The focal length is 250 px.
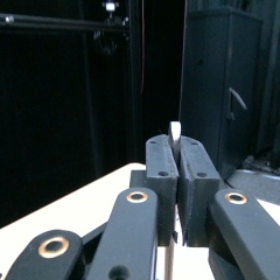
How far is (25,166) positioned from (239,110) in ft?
4.452

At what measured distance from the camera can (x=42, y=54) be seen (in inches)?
47.53

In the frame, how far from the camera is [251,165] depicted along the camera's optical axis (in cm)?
206.9

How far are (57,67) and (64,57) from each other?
6.4 centimetres

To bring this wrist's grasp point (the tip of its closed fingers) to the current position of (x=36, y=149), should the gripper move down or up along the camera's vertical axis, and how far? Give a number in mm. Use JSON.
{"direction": "down", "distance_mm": 41}

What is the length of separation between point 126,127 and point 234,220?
1.593 metres

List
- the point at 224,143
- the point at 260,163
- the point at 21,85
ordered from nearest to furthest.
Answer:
1. the point at 21,85
2. the point at 224,143
3. the point at 260,163

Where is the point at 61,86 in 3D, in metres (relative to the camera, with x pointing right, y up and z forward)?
(-0.401, 0.271, 1.309)

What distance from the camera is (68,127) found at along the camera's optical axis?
4.538 feet

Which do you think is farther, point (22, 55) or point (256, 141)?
point (256, 141)

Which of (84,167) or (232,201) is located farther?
(84,167)

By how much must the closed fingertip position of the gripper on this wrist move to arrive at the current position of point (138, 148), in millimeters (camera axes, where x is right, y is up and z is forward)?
(-23, -49, 1567)

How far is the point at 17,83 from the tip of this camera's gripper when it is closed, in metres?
1.206

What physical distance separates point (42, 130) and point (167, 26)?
86.9 centimetres

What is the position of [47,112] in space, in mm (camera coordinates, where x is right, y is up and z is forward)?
(-461, 137, 1278)

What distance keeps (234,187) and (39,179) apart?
128.3 cm

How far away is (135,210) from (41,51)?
4.255 feet

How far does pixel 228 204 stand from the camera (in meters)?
0.067

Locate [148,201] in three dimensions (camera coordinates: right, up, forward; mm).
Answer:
(2, -17, 69)

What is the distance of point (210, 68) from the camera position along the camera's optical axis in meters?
1.506

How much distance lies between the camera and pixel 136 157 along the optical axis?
1.689 m

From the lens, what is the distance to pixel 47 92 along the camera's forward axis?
49.53 inches

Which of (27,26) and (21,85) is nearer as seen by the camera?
(27,26)

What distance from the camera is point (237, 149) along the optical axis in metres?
1.846

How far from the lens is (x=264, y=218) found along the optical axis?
0.061 meters

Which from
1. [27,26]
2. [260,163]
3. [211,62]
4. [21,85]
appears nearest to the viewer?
[27,26]

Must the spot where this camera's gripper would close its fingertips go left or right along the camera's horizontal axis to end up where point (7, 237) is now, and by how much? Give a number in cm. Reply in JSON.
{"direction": "left", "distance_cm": 25.0}
